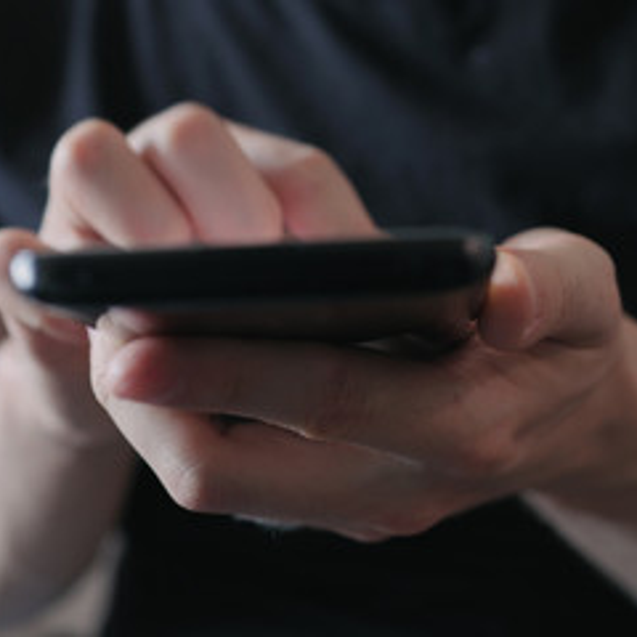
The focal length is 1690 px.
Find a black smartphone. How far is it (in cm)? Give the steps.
Position in the image: (277, 287)
Edge pixels: (17, 287), (484, 287)
Span in pixels = 484 - 17 = 467 px
Physical span: about 7.4 cm
Distance = focal length * physical span / span in pixels = 1690 * 7.4 / 467 = 26.8 cm
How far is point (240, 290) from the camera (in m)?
0.264
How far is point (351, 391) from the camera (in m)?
0.316
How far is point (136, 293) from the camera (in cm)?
26.6
